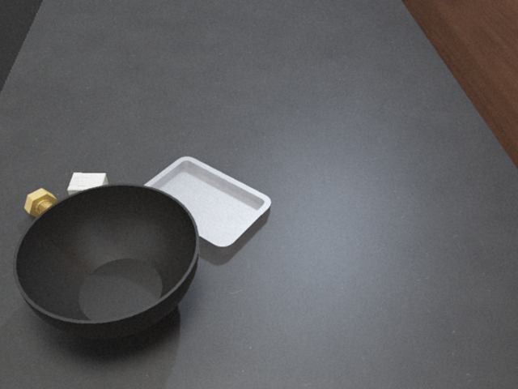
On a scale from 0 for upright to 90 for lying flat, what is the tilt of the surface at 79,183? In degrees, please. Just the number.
90
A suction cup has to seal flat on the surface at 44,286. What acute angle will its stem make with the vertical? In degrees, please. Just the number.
55
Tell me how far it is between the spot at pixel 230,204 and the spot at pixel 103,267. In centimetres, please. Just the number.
13.9
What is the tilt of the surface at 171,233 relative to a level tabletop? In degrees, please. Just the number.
58
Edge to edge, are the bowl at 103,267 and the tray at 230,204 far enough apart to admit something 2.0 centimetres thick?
Yes.
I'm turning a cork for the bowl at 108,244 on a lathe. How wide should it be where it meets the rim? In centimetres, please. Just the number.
13.5
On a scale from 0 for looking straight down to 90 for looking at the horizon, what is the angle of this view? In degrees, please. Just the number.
46
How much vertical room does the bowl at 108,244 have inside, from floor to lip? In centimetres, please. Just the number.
6.0
